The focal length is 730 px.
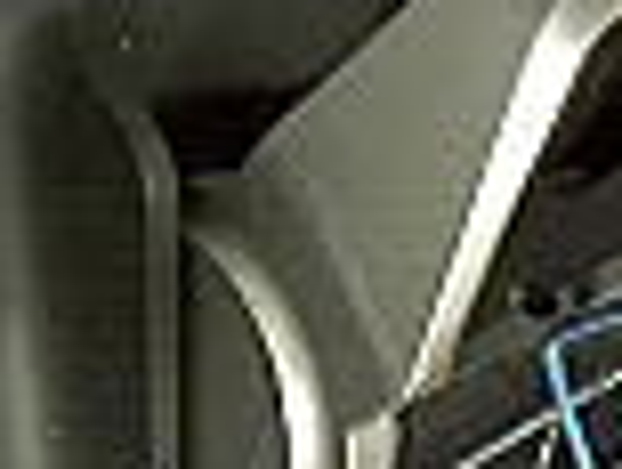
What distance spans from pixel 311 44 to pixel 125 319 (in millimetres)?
162

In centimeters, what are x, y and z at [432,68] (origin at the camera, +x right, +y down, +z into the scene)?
(2.8, -3.9, 17.8)

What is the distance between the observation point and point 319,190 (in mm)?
191

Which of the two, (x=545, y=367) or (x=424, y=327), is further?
(x=545, y=367)

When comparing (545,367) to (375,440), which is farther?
(545,367)

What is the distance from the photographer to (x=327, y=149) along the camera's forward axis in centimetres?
19.1

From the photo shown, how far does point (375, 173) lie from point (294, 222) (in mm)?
25

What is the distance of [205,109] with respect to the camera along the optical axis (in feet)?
0.926

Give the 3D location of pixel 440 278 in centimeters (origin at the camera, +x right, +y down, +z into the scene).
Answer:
(3.0, 1.1, 17.7)

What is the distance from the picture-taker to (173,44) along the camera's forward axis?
0.268 metres

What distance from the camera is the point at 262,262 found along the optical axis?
197 millimetres

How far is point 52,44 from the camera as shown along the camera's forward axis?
19.5 cm

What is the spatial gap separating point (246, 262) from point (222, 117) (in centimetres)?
10.7

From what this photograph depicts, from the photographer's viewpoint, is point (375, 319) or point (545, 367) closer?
point (375, 319)

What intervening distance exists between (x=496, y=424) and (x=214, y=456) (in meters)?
0.088

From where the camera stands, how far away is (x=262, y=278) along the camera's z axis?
19.5cm

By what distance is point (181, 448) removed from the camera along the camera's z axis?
231mm

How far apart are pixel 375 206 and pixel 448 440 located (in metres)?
0.077

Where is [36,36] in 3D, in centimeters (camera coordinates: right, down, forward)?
(-7.7, -5.6, 19.5)

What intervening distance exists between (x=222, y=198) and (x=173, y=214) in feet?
0.059

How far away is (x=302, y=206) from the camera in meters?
0.194
